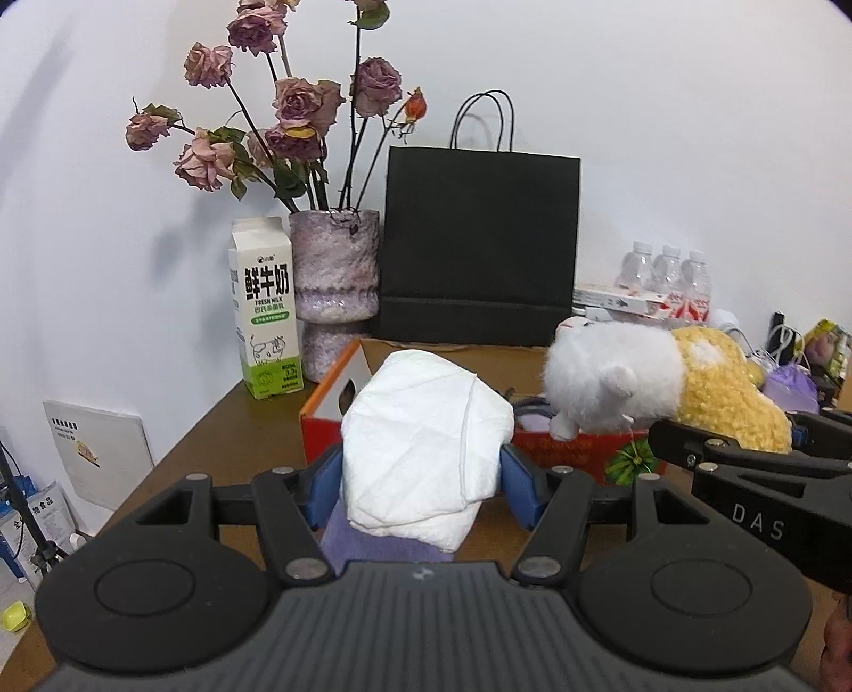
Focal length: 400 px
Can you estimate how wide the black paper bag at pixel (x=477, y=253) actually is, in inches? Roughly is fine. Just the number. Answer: 10
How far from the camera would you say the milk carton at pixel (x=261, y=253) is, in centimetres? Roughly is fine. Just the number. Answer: 45
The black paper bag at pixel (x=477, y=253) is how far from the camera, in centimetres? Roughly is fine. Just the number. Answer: 50
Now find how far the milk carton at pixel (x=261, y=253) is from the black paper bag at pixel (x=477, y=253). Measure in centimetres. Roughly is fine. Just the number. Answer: 27
